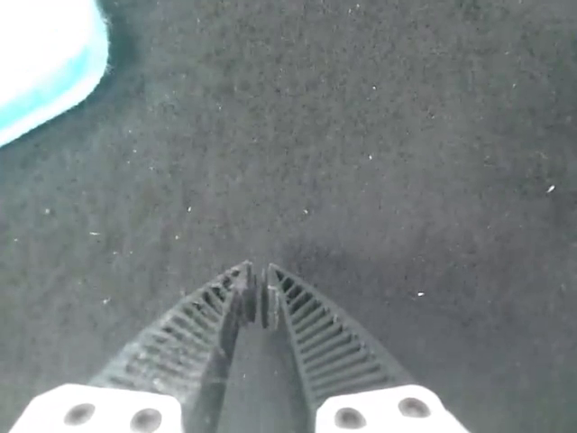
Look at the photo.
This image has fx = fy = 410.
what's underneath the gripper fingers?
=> a dark, speckled surface
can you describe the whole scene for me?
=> a gripper with dark ribbed fingers and white mounts reaches in from the bottom, over a dark grey surface dotted with little pale specks. a bright white and light blue object with a rounded corner is partly visible at the top left. the rest of the surface looks empty.
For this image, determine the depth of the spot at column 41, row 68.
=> 0.16 m.
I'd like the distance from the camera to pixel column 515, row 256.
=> 0.16 m.
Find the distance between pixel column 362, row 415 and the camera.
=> 0.07 m.
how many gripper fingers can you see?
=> two
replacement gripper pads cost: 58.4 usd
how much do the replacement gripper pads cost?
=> 58.4 usd
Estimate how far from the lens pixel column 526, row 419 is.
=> 0.15 m.
